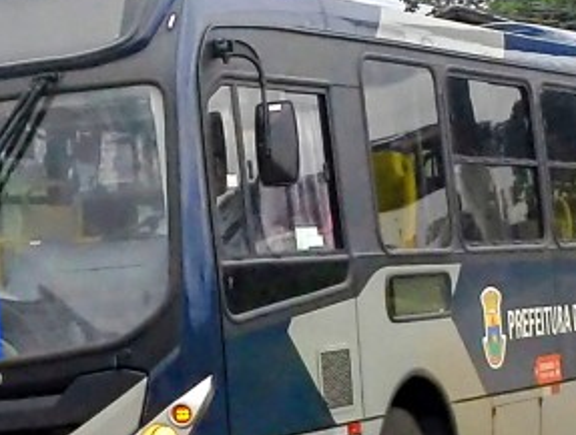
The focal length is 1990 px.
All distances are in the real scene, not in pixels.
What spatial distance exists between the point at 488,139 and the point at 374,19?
4.38 feet

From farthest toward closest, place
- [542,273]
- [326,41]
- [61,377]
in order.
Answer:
[542,273]
[326,41]
[61,377]

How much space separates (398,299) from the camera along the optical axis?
31.6 ft

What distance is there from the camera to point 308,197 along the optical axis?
905cm

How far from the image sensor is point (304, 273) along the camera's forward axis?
8.82m

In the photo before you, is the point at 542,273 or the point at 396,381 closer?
the point at 396,381

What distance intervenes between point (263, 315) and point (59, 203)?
100 centimetres

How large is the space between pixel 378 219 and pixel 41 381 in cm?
228

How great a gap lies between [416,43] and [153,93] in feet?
8.35

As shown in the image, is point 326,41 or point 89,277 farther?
point 326,41

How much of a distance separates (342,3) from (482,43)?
5.34ft

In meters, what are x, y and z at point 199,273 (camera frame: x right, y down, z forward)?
(-0.36, 0.23, 8.02)

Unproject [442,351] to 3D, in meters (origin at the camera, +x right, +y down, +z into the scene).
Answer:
(0.77, 0.67, 9.99)

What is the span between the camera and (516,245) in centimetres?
1105

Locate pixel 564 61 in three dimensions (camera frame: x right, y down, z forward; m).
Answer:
(1.69, -0.95, 12.20)

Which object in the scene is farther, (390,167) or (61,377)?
(390,167)

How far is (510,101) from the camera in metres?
11.4

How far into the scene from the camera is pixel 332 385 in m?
8.90

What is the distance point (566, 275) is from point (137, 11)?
13.7 ft

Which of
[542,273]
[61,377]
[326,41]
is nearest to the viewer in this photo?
[61,377]

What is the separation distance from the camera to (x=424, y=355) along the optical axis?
9790 mm

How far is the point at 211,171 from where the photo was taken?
8213 mm

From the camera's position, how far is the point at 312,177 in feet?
30.0
